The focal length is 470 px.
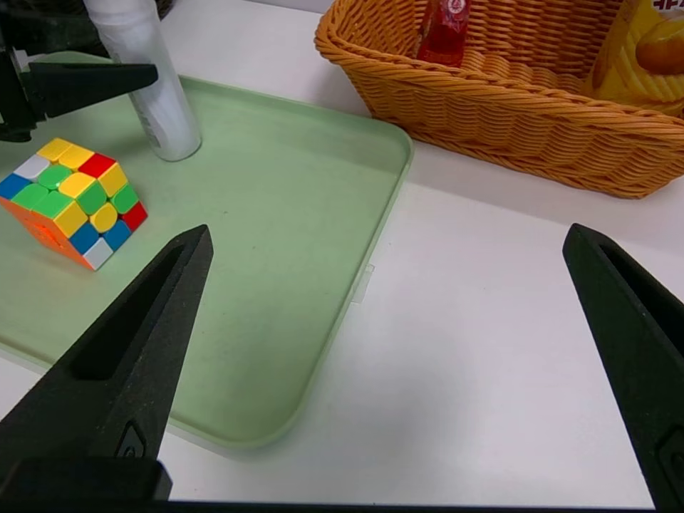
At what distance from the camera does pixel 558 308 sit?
0.298 metres

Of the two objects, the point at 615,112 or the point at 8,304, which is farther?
the point at 8,304

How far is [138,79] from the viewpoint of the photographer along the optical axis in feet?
1.011

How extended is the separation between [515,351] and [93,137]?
1.259 ft

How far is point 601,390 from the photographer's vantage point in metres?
0.264

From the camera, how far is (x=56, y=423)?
0.067m

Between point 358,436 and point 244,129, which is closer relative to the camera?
point 358,436

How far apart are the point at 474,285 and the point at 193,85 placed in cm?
31.6

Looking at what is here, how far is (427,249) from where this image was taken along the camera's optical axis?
0.327 meters

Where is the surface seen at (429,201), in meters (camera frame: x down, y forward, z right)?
(-0.042, 0.356, 0.067)

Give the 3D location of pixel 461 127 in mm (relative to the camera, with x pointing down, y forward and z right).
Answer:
(-95, 344, 89)

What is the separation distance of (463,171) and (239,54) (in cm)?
26.4

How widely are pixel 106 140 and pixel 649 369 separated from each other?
1.413 ft

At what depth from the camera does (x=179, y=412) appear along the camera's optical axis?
0.848 feet

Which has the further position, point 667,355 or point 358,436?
point 358,436

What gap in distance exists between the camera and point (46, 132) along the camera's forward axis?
415 mm

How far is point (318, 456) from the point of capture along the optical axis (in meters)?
0.245

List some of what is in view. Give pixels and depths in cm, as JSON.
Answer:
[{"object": "bottle", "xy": [154, 106], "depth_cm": 34.3}, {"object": "tray", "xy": [286, 179], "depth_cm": 36.8}, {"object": "cube", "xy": [71, 203], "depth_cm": 27.7}]
